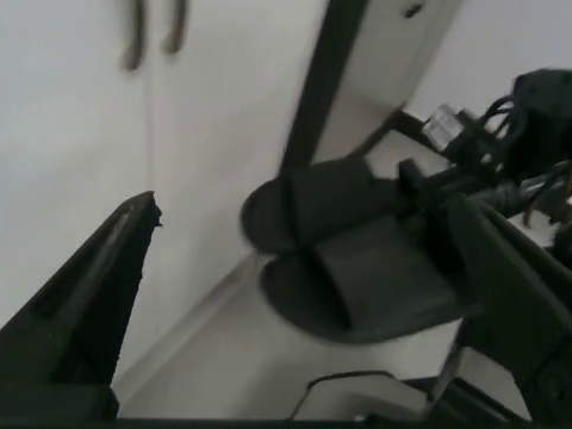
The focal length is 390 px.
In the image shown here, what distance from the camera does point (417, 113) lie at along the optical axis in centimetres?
146.1

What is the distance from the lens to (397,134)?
1528 millimetres

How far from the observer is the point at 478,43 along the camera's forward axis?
1238 mm

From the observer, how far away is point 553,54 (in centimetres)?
115.6

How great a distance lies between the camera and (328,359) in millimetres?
818

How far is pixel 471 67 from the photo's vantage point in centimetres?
128.6

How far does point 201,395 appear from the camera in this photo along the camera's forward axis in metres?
0.714

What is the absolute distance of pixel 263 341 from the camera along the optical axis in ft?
2.659

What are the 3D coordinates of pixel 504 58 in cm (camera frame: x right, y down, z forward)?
(67.3, -48.0, 122.5)

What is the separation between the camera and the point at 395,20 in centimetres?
77.1
